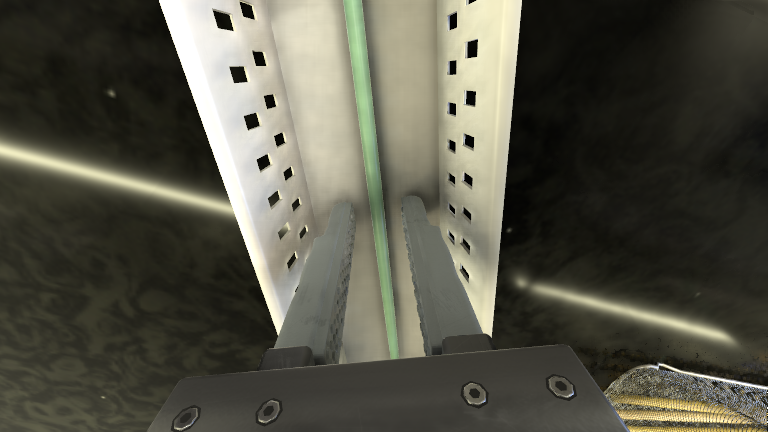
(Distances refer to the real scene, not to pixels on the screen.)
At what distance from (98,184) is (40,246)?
6.5cm

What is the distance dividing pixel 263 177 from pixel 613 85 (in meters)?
0.174

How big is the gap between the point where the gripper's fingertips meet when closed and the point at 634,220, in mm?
159

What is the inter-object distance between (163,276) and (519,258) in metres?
0.232

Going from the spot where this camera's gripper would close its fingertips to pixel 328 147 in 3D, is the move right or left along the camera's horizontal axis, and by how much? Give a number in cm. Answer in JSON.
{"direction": "left", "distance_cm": 2.6}

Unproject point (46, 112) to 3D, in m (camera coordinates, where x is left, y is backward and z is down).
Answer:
(0.168, -0.146, -0.052)

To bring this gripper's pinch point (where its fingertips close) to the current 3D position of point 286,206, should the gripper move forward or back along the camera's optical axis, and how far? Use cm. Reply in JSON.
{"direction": "back", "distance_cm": 2.8}

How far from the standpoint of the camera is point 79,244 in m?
0.179

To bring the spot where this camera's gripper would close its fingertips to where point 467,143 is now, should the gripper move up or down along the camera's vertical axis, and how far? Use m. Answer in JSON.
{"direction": "up", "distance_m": 0.037}

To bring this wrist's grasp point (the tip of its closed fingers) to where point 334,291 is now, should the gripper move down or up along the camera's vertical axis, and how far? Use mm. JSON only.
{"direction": "down", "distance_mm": 27}

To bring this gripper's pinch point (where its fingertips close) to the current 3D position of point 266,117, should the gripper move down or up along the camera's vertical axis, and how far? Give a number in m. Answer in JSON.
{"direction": "up", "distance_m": 0.040}

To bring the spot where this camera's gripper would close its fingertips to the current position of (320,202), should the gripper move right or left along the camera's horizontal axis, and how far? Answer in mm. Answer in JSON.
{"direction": "left", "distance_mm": 33}

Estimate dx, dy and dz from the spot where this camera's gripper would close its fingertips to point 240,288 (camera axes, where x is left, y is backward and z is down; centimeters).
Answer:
(9.3, -2.9, 5.1)

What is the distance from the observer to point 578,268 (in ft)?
0.645

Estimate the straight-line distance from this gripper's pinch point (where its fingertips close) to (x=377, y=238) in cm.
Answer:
1.5

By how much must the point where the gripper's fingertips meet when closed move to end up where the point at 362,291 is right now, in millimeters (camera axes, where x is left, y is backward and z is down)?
(11, -30, 53)

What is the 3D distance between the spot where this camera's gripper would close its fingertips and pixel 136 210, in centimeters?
14.0

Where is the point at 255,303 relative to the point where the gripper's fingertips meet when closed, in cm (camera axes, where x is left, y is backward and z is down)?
(8.5, -3.5, 6.2)

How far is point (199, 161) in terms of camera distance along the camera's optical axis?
159 millimetres

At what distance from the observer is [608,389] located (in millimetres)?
240
